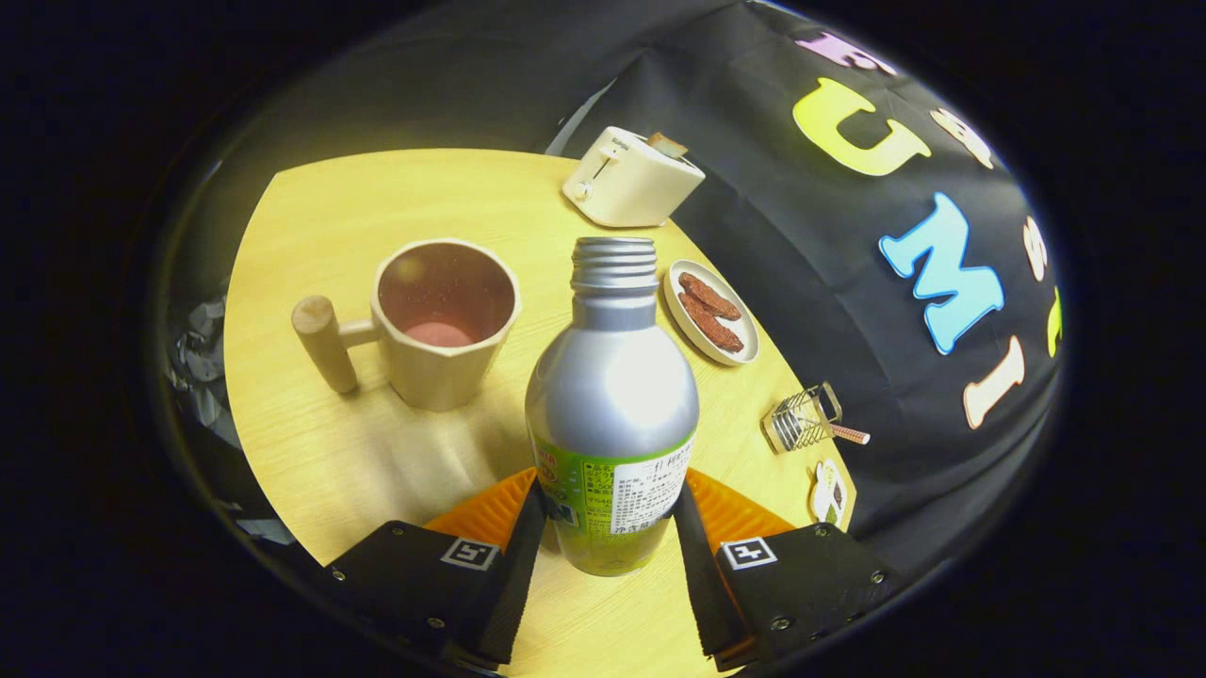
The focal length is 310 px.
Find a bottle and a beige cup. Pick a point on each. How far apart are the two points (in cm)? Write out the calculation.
Bottle: at (612, 405), depth ≈ 8.4 cm
Beige cup: at (443, 325), depth ≈ 22.3 cm
Gap in the image plane ≈ 14.2 cm
Depth gap = 22.3 - 8.4 = 13.9 cm
Straight-line distance = sqrt(gap in the image plane^2 + depth gap^2) = sqrt(14.2^2 + 13.9^2) = 19.9 cm
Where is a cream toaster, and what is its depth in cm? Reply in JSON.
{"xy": [627, 179], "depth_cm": 36.0}
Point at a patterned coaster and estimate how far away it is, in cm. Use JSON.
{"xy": [829, 492], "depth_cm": 37.3}
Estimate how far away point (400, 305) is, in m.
0.180
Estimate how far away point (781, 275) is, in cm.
59.4
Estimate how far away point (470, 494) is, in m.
0.183
